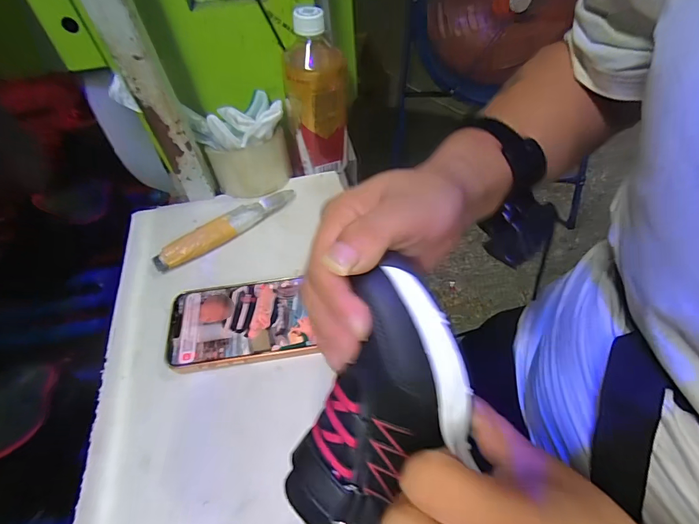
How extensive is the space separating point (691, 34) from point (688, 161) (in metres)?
0.059

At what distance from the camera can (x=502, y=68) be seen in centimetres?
146.2

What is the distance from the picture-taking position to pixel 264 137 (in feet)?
1.443

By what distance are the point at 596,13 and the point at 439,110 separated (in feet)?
6.438

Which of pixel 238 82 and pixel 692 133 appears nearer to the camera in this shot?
pixel 692 133

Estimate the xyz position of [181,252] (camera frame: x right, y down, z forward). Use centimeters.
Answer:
(-17.7, -1.0, 40.5)

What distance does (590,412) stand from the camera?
0.275 m

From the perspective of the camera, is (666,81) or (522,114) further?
(522,114)

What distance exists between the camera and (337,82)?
41.3cm

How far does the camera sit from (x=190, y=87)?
1.525 ft

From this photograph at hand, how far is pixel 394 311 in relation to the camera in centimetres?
19.3

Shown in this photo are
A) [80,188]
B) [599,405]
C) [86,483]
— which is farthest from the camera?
[80,188]

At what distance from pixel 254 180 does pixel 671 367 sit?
43.5 centimetres

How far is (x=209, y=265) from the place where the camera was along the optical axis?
0.410m

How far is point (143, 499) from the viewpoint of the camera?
283mm

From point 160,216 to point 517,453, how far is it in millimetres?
435

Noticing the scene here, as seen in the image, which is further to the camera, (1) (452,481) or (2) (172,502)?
(2) (172,502)

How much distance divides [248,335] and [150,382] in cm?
9.2

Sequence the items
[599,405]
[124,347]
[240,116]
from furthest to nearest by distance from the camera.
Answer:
[240,116] > [124,347] > [599,405]

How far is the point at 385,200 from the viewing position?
0.206m

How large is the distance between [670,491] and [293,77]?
44.9 centimetres

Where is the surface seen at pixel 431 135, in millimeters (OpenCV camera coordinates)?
(471, -728, 2222)

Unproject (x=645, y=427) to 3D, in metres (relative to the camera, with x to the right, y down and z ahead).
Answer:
(0.184, 0.103, 0.240)
